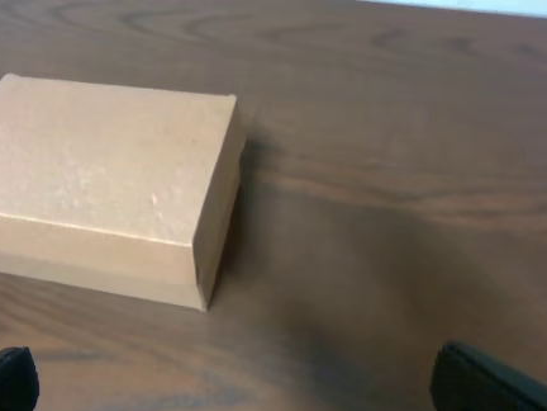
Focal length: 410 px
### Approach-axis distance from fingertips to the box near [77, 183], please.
0.174 m

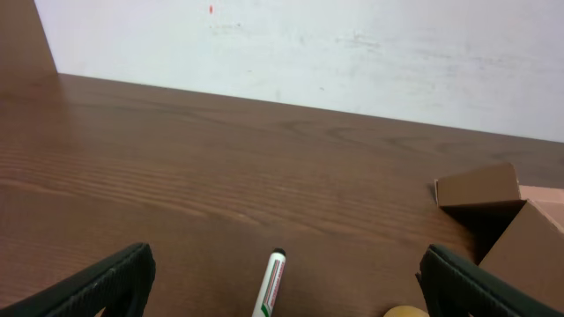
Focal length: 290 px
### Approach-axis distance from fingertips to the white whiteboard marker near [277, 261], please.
0.129 m

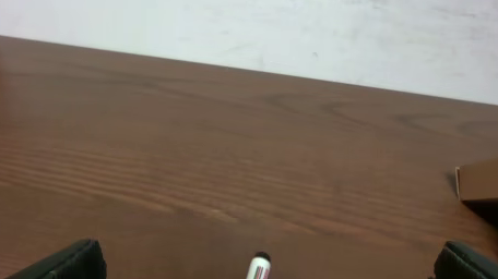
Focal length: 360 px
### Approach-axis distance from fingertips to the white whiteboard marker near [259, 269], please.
0.125 m

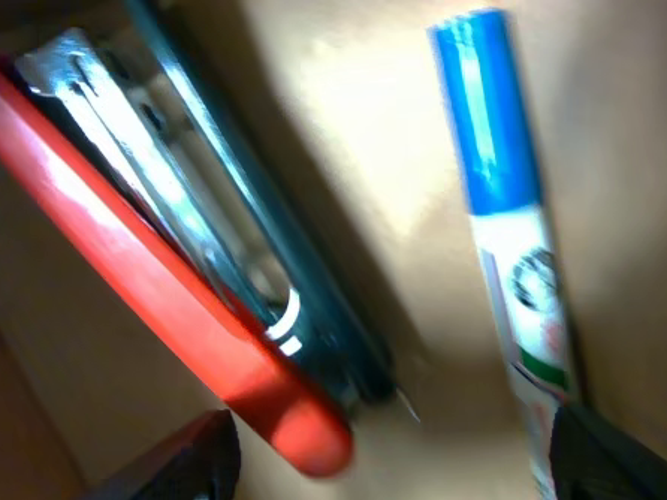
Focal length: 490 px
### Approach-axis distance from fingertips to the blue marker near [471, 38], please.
0.032 m

